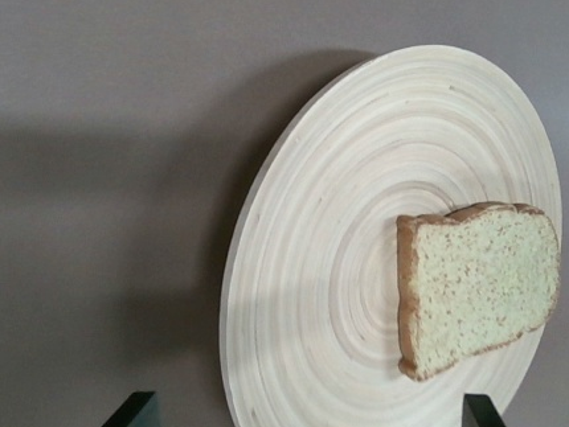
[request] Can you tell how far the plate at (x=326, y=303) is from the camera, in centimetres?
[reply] 31.6 centimetres or so.
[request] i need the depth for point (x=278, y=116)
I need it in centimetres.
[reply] Estimated at 29.6 centimetres.
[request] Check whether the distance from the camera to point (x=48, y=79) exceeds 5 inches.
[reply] yes
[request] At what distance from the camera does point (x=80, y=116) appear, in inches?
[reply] Roughly 9.4 inches.
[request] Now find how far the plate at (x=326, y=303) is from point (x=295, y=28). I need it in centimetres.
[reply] roughly 16.3 centimetres
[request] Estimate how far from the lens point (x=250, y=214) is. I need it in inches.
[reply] 9.8 inches from the camera.
